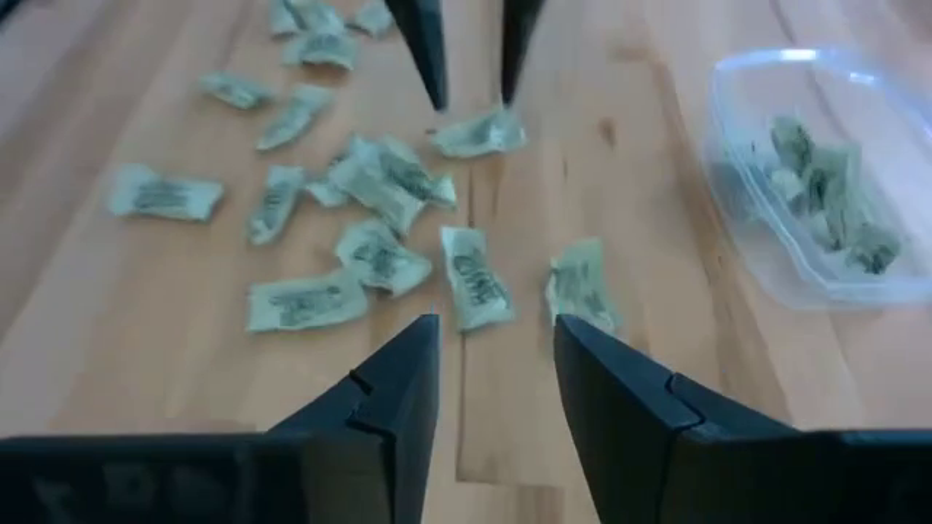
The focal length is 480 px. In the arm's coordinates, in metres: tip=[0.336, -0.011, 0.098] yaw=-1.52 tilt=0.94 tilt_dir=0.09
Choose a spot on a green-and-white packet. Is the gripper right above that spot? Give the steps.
Green-and-white packet: at (147, 194)
Where the gripper would land: (504, 443)
Offset right in the image ≈ -0.190 m
Offset up in the image ≈ 0.128 m
Image right, in the arm's axes = (cos(yaw), sin(yaw)) = (cos(-1.52), sin(-1.52)) = (0.051, -0.999)
Image up, in the arm's axes = (-sin(yaw), cos(yaw)) = (0.999, 0.051)
Move = offset right × image right + offset up × image up = -0.190 × (0.051, -0.999) + 0.128 × (0.999, 0.051) = (0.118, 0.196) m
New position = tip + move = (0.336, -0.011) + (0.118, 0.196) = (0.454, 0.185) m
Length of the move = √(0.118² + 0.196²) = 0.229 m
Lined up (within 0.02 m)? 0.229 ≥ 0.02, so no
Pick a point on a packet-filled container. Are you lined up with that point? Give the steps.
Packet-filled container: at (820, 86)
Where the gripper would land: (504, 443)
Offset right in the image ≈ 0.217 m
Offset up in the image ≈ 0.217 m
Image right, in the arm's axes = (cos(yaw), sin(yaw)) = (cos(-1.52), sin(-1.52)) = (0.051, -0.999)
Image up, in the arm's axes = (-sin(yaw), cos(yaw)) = (0.999, 0.051)
Move = offset right × image right + offset up × image up = 0.217 × (0.051, -0.999) + 0.217 × (0.999, 0.051) = (0.228, -0.206) m
New position = tip + move = (0.336, -0.011) + (0.228, -0.206) = (0.564, -0.217) m
Length of the move = √(0.228² + (-0.206)²) = 0.307 m
Lined up (within 0.02 m)? 0.307 ≥ 0.02, so no
